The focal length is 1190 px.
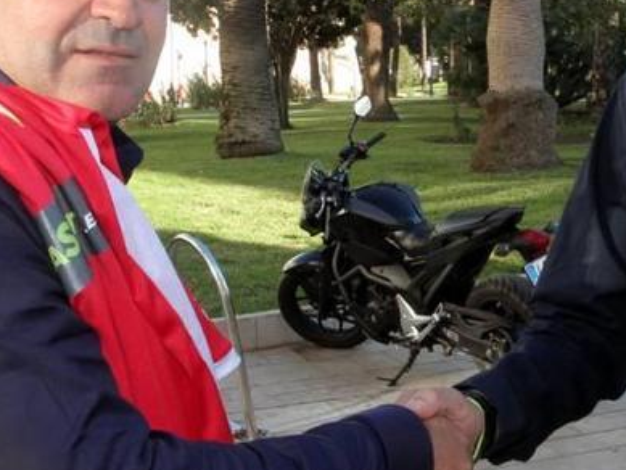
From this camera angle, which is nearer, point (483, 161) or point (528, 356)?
point (528, 356)

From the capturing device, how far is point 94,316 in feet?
4.82

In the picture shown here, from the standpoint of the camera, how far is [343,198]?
674 centimetres

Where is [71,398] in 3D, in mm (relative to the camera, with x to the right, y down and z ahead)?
(-264, 179, 1360)

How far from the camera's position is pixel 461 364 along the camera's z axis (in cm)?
695

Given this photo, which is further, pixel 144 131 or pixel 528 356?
pixel 144 131

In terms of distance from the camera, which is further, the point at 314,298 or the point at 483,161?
the point at 483,161

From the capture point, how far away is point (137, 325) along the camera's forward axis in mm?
1520

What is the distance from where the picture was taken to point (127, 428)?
1.40m

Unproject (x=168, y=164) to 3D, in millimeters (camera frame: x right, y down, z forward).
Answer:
(-2183, -1071, 18348)

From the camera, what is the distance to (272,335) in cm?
749

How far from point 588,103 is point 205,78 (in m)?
22.1

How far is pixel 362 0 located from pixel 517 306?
2333 centimetres

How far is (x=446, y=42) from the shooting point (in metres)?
26.3

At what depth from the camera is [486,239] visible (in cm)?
588

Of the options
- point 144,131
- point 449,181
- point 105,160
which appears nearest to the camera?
point 105,160

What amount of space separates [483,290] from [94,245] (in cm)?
451

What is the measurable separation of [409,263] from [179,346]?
480cm

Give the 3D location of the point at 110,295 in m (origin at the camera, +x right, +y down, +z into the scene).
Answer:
(-0.25, 0.07, 1.49)

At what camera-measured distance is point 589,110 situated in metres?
25.8

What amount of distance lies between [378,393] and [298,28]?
74.5ft

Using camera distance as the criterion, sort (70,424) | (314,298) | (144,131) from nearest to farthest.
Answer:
(70,424)
(314,298)
(144,131)

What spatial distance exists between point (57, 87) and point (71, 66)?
4cm
